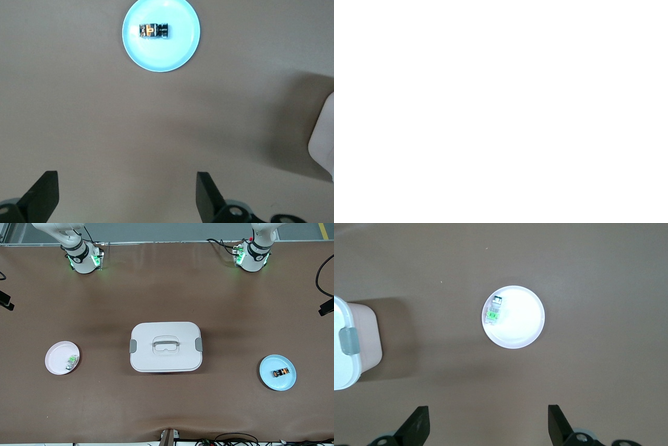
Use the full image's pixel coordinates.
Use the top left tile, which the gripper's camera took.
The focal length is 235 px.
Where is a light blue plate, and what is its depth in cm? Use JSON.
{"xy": [179, 51], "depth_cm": 57.6}
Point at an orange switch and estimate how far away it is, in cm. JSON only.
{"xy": [151, 30], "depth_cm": 54.4}
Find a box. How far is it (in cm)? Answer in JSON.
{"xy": [325, 142], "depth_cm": 52.0}
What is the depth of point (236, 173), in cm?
62.4
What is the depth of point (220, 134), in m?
0.609
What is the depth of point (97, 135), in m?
0.640
